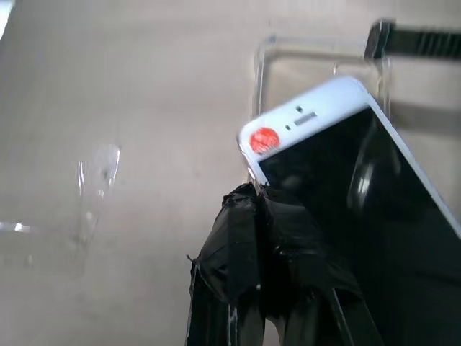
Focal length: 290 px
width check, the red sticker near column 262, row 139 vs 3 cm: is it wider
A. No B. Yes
A
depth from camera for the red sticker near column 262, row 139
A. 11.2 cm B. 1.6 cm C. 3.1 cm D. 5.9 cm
A
